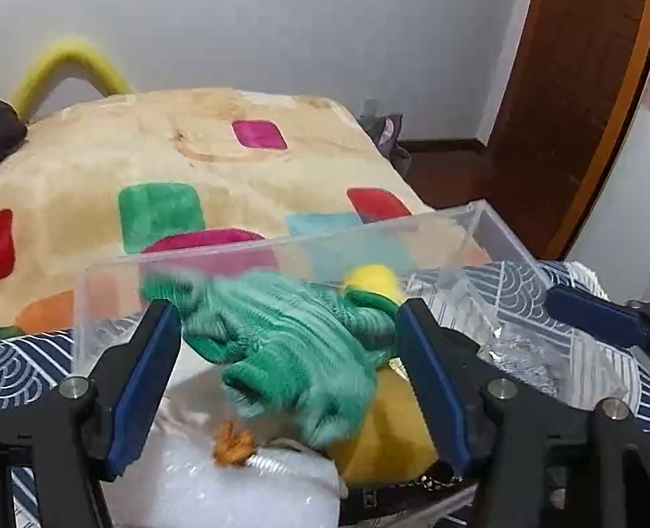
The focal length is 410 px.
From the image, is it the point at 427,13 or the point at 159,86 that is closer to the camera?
the point at 159,86

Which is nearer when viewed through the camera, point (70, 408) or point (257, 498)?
point (70, 408)

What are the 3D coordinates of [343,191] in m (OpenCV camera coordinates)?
(0.028, -0.110, 0.623)

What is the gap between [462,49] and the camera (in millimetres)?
1829

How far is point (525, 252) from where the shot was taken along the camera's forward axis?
24.0 centimetres

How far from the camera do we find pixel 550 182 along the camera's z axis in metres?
1.901

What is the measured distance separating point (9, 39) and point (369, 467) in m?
1.502

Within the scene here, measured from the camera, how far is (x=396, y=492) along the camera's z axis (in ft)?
0.595

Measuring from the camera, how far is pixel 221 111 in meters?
0.719

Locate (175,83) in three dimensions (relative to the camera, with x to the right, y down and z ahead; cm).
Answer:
(-53.9, -64.4, 132.0)

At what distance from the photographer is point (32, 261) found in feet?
1.312

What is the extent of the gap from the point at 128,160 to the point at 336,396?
1.595 ft

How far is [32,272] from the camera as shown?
39.7 centimetres

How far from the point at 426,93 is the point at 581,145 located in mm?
844

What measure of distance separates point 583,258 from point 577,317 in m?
1.338

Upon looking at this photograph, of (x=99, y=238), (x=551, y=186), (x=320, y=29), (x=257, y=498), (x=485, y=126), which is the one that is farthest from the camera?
(x=485, y=126)

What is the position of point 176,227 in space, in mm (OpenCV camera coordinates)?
(-172, -40, 455)

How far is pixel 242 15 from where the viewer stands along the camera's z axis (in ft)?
4.123

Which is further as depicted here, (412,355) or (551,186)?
(551,186)

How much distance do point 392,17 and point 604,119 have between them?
1.105 meters

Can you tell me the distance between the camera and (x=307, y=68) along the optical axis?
1536 mm

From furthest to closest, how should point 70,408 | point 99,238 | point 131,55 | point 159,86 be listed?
point 159,86 > point 131,55 > point 99,238 > point 70,408

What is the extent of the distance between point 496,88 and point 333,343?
2404mm
